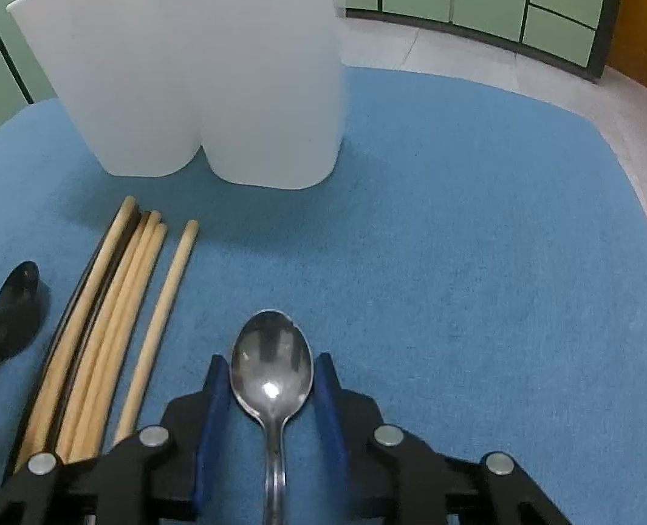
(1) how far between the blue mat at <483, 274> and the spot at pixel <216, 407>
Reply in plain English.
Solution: The segment joining the blue mat at <483, 274> and the spot at pixel <216, 407> has a length of 116 mm.
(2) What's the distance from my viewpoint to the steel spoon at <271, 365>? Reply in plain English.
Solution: The steel spoon at <271, 365> lies at roughly 119 mm from the camera.
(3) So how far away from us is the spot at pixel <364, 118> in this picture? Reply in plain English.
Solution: Measured from the camera, the spot at pixel <364, 118> is 209 mm away.
